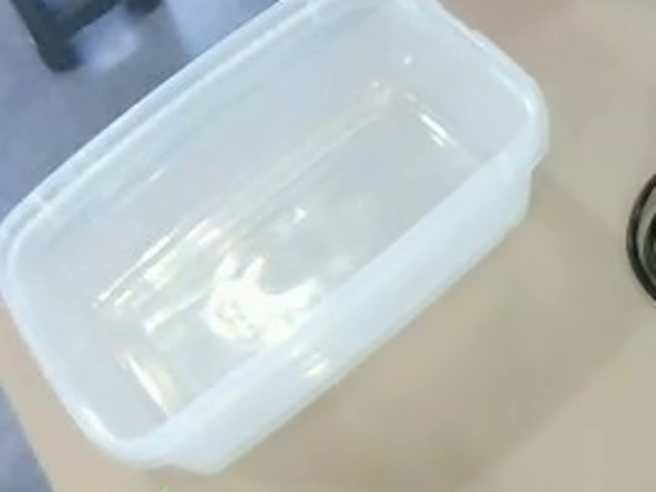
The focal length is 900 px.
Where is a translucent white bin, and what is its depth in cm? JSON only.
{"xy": [296, 195], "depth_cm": 64.2}
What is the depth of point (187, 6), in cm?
203.5
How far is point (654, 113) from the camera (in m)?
0.644
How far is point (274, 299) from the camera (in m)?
0.606
